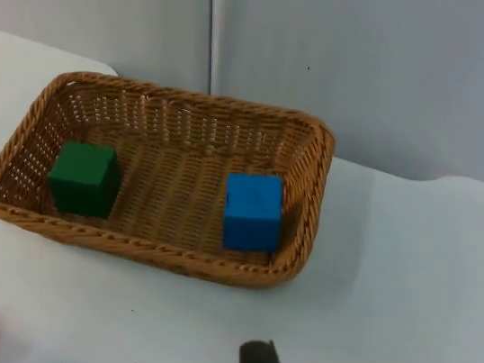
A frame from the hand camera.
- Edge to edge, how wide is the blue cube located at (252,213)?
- 0.048 metres
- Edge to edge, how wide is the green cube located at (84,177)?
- 0.069 metres
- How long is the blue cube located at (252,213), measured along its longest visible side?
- 0.069 metres
